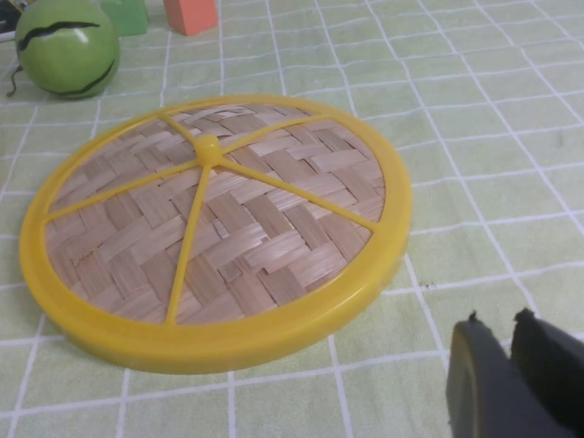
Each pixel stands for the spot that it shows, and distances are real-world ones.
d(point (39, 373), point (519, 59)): 41.1 centimeters.
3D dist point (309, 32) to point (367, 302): 32.7 centimeters.
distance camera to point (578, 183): 34.1 centimeters.
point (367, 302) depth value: 27.5 centimeters.
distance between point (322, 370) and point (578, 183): 20.1 centimeters.
